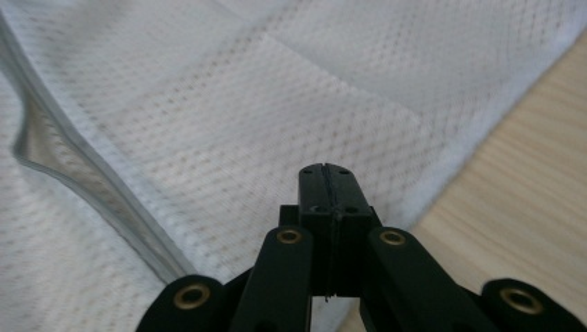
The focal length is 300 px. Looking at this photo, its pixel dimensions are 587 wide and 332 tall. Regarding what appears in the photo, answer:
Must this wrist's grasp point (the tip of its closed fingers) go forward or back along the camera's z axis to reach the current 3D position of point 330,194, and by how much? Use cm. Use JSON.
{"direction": "back", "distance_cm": 2.4}

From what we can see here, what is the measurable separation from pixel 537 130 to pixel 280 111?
130 mm

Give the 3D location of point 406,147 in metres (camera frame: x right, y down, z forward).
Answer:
(0.056, -0.009, 0.149)

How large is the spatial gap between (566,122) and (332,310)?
0.504ft

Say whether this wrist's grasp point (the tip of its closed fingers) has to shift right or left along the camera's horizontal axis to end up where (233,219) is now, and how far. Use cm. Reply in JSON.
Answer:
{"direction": "left", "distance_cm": 3.6}

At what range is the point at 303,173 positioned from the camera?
0.342ft

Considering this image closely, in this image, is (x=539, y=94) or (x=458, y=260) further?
(x=539, y=94)

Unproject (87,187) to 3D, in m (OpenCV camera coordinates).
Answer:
(-0.100, 0.011, 0.145)

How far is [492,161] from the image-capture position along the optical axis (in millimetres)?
144

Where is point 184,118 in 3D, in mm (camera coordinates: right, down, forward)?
(-58, -25, 160)

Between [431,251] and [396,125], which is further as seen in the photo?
[396,125]

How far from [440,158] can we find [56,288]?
0.597 ft

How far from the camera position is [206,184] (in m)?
0.143

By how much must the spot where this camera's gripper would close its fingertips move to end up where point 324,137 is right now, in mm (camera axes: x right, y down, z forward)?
(7, -21, 40)

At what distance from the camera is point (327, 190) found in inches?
3.54

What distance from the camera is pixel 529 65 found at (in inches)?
6.57

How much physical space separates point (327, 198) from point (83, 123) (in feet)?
0.485

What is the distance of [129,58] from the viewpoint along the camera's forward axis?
180 mm

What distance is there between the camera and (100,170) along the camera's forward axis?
0.149 m

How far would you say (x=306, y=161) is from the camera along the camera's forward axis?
0.148 metres

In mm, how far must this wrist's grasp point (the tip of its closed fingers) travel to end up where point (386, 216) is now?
43

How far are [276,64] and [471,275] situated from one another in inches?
5.59

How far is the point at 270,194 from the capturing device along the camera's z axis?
0.141 metres
